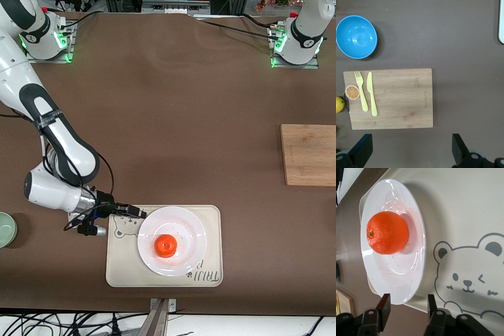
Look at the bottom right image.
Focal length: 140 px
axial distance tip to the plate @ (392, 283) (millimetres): 116
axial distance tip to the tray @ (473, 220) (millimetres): 9
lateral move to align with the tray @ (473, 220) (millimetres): 77 right
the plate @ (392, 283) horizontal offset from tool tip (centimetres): 4.1 left
